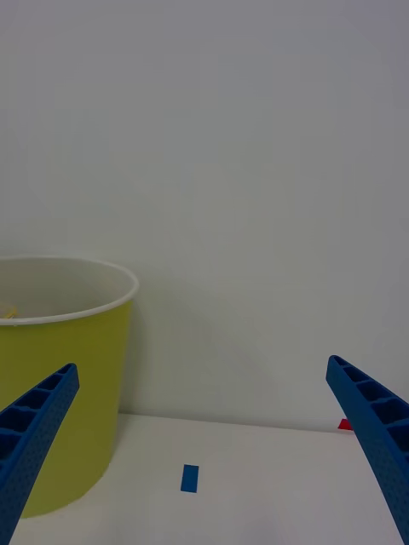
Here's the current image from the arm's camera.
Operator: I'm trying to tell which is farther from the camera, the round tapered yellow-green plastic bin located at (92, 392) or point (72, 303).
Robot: Point (72, 303), by depth.
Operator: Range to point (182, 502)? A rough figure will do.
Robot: The depth is 37 cm.
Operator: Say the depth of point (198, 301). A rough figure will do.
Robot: 45 cm or so.
